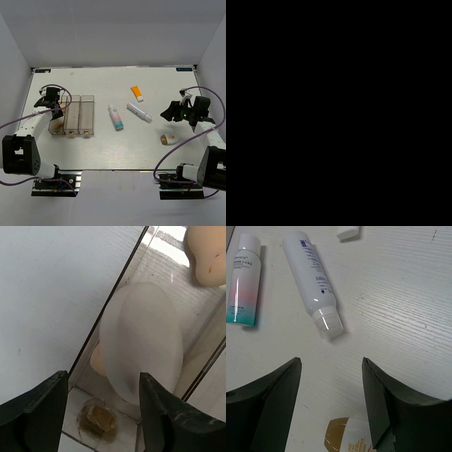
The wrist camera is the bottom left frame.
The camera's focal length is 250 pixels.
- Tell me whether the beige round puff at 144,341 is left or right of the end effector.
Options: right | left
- right
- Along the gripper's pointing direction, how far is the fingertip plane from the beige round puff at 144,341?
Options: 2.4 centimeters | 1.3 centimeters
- 2.4 centimeters
